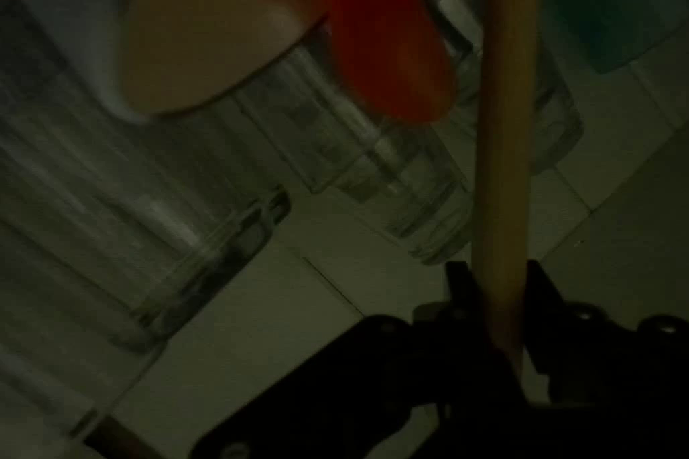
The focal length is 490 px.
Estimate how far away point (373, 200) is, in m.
0.271
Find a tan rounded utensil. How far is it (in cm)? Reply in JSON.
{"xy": [216, 53], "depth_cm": 10.5}
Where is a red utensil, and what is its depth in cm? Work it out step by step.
Position in the image: (397, 60)
Edge pixels: (336, 61), (450, 61)
Apparent span = 450 - 336 = 114 px
True span ≈ 3.1 cm
Distance from the camera = focal length * true span / apparent span = 490 * 3.1 / 114 = 13.3 cm
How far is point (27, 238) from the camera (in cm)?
14.5
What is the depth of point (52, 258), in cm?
14.7
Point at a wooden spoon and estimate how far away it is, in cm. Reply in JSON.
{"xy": [506, 134], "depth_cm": 14.4}
